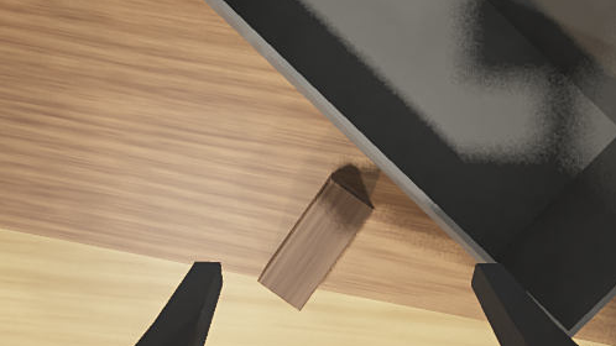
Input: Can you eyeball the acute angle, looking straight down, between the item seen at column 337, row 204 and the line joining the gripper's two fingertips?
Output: 56°
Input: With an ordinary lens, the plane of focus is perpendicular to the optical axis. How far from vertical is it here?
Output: 84°
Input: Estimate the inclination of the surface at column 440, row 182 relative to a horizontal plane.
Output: 0°
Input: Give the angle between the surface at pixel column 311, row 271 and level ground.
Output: 0°
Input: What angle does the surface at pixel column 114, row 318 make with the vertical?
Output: 90°
